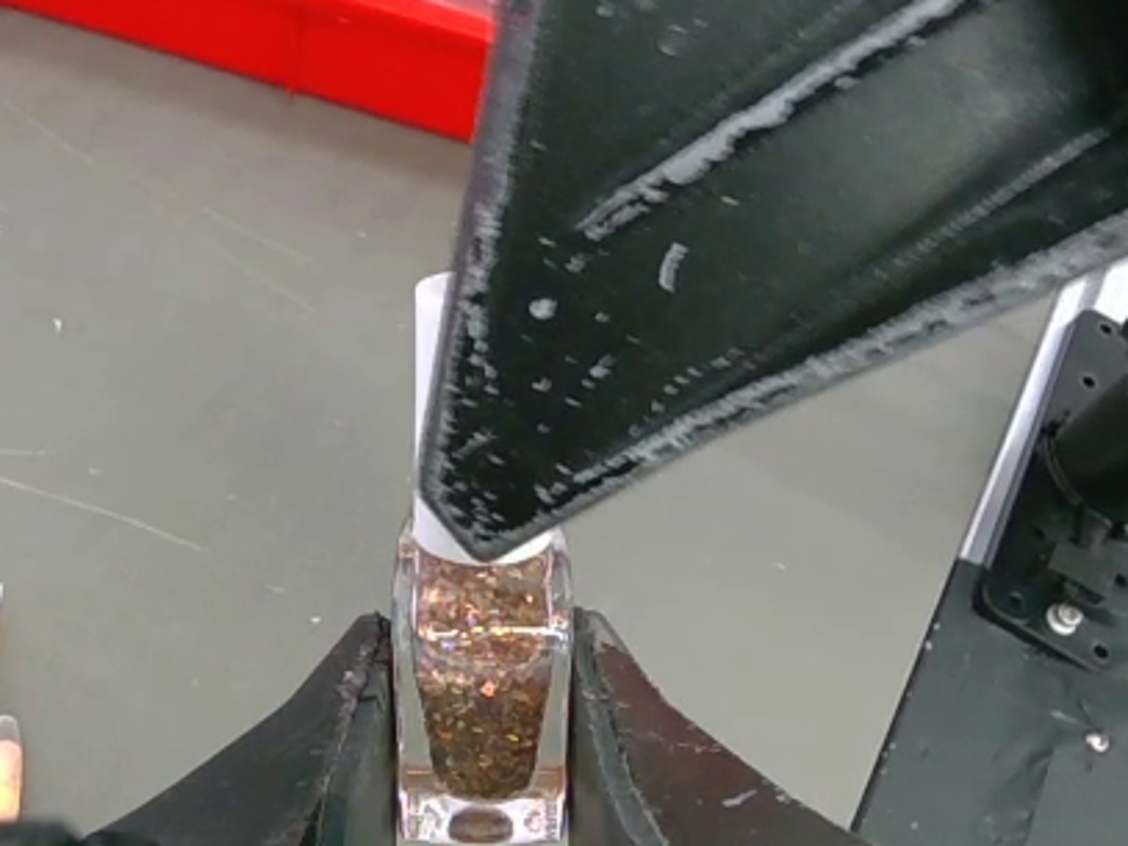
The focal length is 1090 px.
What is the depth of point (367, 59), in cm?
49.2
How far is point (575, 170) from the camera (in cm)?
9.2
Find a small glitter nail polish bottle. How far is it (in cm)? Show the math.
Position in the image: (483, 631)
Edge pixels: (394, 668), (569, 677)
Apparent size = √((569 - 394)² + (677 - 668)²) = 175 px
Actual size ≈ 1.9 cm
Distance from the camera = focal length × actual size / apparent size = 1090 × 1.9 / 175 = 11.8 cm
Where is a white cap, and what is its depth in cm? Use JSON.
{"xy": [436, 539], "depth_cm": 11.8}
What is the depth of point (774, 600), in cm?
44.8
